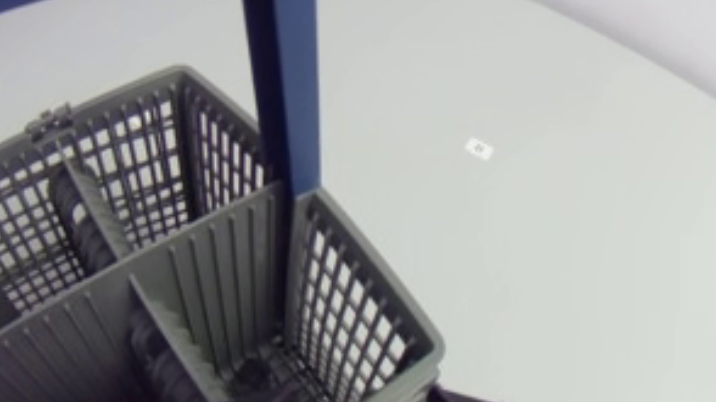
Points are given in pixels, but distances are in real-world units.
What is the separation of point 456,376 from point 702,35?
0.461m

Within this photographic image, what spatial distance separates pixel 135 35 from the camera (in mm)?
416

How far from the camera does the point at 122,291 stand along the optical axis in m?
0.163

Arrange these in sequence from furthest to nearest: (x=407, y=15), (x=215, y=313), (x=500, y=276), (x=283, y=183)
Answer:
(x=407, y=15)
(x=500, y=276)
(x=215, y=313)
(x=283, y=183)

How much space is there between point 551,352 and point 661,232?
145 mm

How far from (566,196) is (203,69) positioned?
27.5 cm

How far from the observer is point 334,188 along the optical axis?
13.16 inches

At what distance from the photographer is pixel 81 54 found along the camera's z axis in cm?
39.4

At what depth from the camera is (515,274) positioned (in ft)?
1.017

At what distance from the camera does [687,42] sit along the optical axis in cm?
49.4

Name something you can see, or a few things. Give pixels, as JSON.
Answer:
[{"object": "basket wall", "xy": [347, 308]}]

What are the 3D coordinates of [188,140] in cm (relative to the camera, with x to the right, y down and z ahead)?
(-7.1, -2.6, 22.5)

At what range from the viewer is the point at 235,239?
0.181 meters

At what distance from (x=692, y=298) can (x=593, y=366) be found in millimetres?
106

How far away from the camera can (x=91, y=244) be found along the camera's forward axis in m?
0.185

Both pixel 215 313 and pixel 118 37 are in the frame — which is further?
pixel 118 37

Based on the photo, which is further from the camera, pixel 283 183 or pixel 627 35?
pixel 627 35

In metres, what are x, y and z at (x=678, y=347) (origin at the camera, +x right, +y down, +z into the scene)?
(0.197, 0.086, 0.290)
